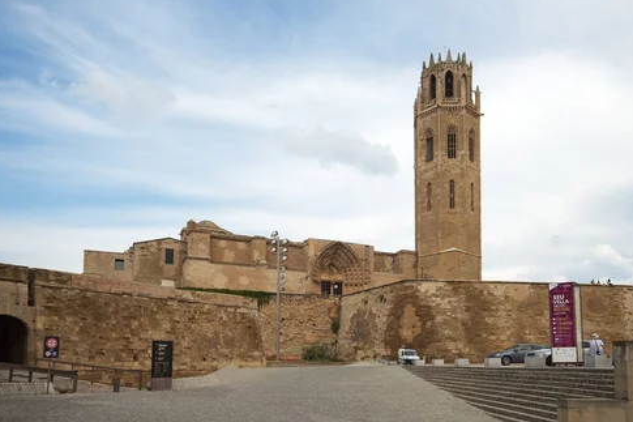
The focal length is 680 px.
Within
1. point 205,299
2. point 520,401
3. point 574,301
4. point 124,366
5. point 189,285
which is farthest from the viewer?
point 189,285

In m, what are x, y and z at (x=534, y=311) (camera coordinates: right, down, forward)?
(11.73, 5.41, 36.33)

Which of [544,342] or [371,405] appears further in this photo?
[544,342]

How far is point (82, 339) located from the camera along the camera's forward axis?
23.4 m

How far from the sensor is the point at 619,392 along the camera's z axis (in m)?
10.6

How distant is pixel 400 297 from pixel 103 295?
711 inches

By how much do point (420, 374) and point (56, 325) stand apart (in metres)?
12.7

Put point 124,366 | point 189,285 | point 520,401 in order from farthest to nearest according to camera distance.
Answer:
point 189,285, point 124,366, point 520,401

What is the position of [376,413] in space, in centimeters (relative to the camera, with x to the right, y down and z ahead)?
(130, 439, 1476)

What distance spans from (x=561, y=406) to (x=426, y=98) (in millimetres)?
47509

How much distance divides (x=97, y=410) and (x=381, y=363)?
23067 millimetres

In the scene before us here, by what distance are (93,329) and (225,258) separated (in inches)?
1004

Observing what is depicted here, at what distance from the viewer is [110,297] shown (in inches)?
983

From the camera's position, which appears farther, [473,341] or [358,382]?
[473,341]

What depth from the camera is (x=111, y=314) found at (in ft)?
81.4

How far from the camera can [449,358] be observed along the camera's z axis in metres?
35.1

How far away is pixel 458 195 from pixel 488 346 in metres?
19.5

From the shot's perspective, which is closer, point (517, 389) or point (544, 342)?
point (517, 389)

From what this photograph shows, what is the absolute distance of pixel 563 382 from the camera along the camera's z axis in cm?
1389

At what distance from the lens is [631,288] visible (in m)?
37.3

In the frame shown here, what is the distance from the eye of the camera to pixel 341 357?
4275 centimetres

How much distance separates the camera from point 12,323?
79.4 ft

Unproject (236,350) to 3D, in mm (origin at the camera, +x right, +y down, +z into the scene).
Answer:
(-3707, 6519, 32020)
